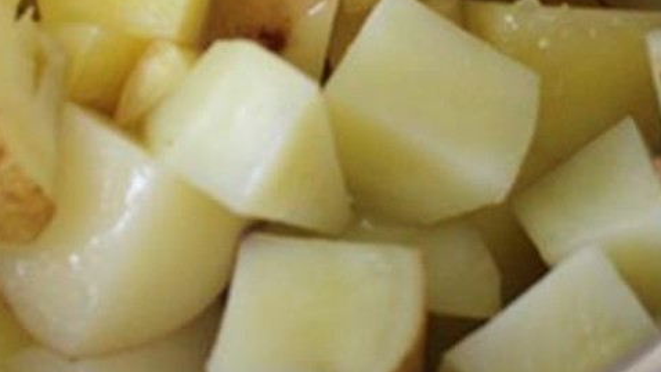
Query: Give the depth of the diced potato seen at (116, 249) relative to the camera. Use meters. Roughly is fine. Leave out the unit.
Result: 0.35
Query: Give the depth of point (94, 85) relative to the camera. Use meters. Roughly is fine. Leave out the unit.
Result: 0.36
Query: Give the depth of point (54, 215) relative to the camera. Use meters. Roughly is fine. Leave out the unit.
Result: 0.35
Query: Give the depth of point (118, 54) relative to the camera. Use meters. Roughly is fine. Leave out the unit.
Result: 0.36
